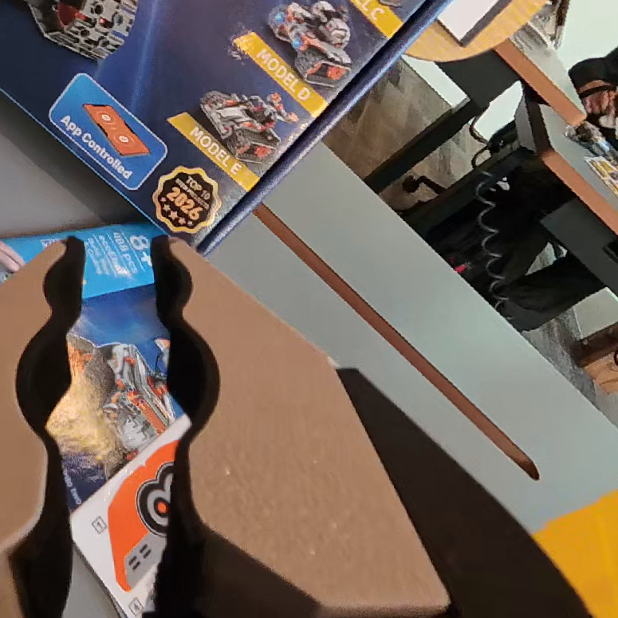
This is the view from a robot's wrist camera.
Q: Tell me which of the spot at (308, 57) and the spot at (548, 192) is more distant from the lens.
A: the spot at (548, 192)
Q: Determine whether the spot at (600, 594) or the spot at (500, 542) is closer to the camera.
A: the spot at (500, 542)
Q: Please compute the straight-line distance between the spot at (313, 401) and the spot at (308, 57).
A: approx. 22.5 centimetres
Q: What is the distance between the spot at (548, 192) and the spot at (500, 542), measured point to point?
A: approx. 186.7 centimetres
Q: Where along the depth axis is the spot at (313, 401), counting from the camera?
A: approx. 9.3 centimetres
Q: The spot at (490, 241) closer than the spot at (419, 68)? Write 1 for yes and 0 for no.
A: 1
